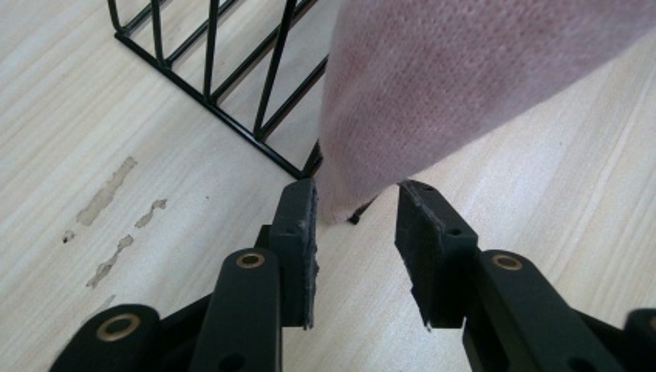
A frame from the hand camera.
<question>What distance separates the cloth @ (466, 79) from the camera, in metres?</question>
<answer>It's 0.061 metres away.</answer>
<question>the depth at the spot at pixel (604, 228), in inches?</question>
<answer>7.0 inches.</answer>
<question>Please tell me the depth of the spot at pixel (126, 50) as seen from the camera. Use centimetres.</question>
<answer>Looks like 18.2 centimetres.</answer>
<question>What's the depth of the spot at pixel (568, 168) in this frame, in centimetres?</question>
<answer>I'd estimate 18.4 centimetres.</answer>
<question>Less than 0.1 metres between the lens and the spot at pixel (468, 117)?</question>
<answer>yes</answer>
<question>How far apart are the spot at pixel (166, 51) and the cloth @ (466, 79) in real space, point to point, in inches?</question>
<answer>~6.9 inches</answer>
